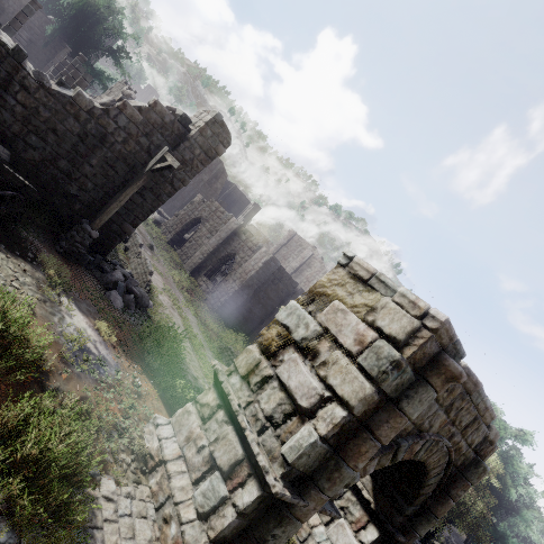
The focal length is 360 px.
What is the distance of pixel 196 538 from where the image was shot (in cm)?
600

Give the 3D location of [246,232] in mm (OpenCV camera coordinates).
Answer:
(-2095, -3192, 28013)

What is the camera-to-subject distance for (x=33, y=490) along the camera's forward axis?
4.54m

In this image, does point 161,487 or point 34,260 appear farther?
point 34,260

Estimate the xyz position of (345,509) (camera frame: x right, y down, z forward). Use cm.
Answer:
(197, 653, 1037)

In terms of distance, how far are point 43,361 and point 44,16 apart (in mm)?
37302

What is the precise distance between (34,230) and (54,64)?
25.2m

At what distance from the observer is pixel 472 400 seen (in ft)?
26.4

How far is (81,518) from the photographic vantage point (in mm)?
5054

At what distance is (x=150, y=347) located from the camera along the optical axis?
11.1 metres

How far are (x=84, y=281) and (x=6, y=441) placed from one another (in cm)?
655

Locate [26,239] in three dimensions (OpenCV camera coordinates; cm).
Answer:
(-686, -91, 945)

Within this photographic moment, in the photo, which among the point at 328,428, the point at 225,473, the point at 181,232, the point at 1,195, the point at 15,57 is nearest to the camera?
the point at 328,428

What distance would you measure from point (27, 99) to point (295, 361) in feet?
35.0

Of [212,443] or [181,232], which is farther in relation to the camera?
[181,232]

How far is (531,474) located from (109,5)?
54.2 metres

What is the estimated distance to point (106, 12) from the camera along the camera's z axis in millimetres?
33156

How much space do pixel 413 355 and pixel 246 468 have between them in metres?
3.41

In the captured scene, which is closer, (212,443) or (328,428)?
(328,428)

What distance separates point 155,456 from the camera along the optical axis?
7.25 m

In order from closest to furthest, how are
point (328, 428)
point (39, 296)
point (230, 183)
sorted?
point (328, 428)
point (39, 296)
point (230, 183)

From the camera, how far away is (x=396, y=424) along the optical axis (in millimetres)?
6306

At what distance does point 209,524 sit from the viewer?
20.1ft
